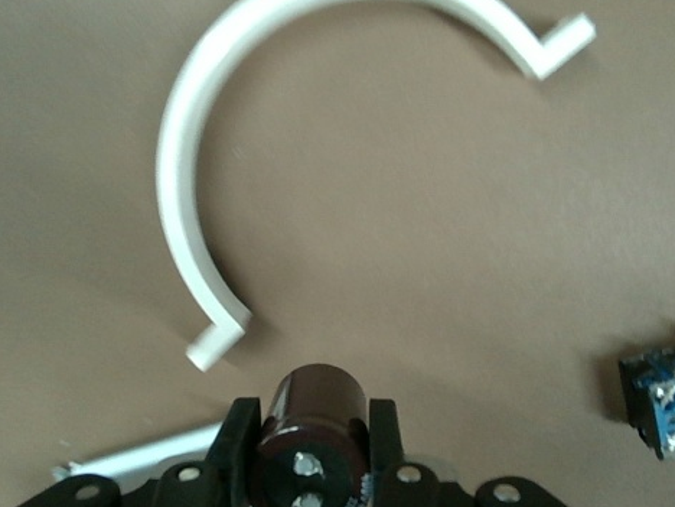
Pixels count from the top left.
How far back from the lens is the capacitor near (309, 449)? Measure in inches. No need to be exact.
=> That's 5 in.
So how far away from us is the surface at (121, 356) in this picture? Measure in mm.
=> The surface at (121, 356) sits about 247 mm away.
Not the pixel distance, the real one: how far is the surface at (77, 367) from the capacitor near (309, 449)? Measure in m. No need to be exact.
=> I'd say 0.16 m.
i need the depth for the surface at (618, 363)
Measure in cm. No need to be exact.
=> Around 24 cm.
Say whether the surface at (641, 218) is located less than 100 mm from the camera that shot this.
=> no
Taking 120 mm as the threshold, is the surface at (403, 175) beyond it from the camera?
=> yes
